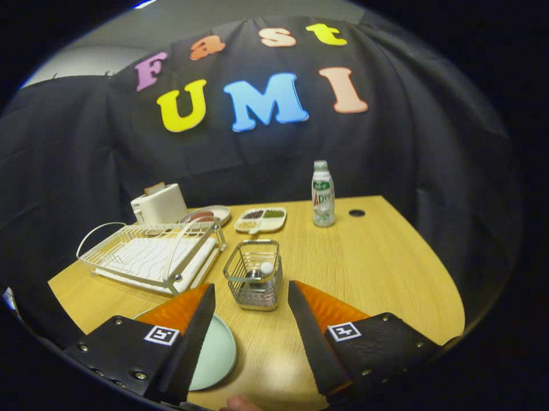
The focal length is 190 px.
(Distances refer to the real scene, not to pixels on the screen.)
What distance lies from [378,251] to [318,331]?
35.4 centimetres

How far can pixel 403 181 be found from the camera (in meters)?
0.71

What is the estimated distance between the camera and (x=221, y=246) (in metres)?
0.45

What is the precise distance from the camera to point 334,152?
73.2 cm

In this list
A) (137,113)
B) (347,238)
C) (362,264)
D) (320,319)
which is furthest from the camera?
(137,113)

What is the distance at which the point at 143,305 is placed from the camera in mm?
247

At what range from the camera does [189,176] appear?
0.84 m

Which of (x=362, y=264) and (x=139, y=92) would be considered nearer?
(x=362, y=264)

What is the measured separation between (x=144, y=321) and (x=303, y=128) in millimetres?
808

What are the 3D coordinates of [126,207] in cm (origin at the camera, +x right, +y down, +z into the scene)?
(-89.8, 0.3, 88.4)

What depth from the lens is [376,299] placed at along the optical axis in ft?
0.76

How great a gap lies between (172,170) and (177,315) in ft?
3.02

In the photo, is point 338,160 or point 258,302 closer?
point 258,302

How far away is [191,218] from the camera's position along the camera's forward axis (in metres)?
0.66

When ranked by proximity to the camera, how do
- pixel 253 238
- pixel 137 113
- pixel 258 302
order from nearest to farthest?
pixel 258 302 < pixel 253 238 < pixel 137 113

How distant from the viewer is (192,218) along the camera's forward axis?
657mm

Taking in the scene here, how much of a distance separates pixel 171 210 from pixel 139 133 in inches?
24.02

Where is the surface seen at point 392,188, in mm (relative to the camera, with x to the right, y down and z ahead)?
(544, -93, 739)

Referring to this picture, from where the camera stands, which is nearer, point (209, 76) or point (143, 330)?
point (143, 330)

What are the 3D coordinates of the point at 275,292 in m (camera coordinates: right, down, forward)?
(0.005, 0.148, 0.251)

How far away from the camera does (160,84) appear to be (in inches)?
25.82

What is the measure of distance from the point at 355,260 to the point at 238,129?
2.343 feet

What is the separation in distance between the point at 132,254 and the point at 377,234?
0.69 m
